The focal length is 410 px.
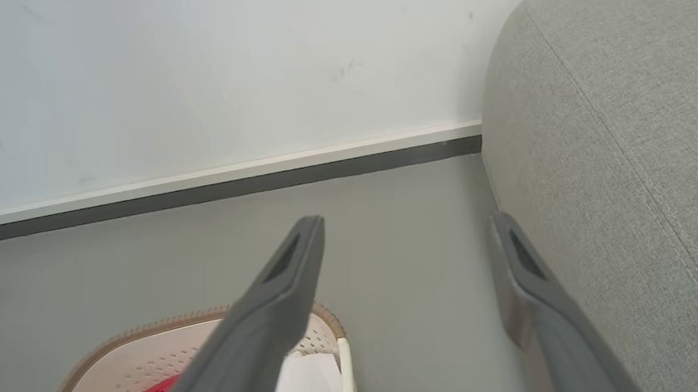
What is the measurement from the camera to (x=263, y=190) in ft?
2.639

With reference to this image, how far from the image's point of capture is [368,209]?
712 millimetres

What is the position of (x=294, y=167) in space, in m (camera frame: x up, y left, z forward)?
(0.051, 0.092, 0.748)

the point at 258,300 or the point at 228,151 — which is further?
the point at 228,151

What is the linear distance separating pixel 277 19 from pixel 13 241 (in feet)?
2.322

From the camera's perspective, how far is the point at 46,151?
746 mm

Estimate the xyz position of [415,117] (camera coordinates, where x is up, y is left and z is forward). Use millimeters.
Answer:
(135, -113, 688)

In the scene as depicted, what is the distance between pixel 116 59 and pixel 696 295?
72.2 cm

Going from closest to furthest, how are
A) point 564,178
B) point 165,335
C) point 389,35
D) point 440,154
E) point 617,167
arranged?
point 617,167, point 564,178, point 165,335, point 389,35, point 440,154

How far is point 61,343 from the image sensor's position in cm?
68.9

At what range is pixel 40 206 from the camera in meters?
0.824

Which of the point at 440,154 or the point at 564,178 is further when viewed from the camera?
the point at 440,154

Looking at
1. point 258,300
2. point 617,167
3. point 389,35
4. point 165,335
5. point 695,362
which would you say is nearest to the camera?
point 258,300

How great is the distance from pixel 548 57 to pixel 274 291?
35.9 centimetres

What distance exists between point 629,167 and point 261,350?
10.50 inches

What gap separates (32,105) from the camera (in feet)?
2.255

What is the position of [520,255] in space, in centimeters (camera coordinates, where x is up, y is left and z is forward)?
(-1.4, -4.1, 9.3)

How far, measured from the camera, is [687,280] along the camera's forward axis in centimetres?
18.9

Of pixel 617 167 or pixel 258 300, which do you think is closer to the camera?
pixel 258 300

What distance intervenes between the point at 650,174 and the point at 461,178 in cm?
47.3

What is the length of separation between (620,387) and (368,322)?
534 millimetres

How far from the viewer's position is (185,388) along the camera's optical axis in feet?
0.233

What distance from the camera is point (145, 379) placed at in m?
0.509
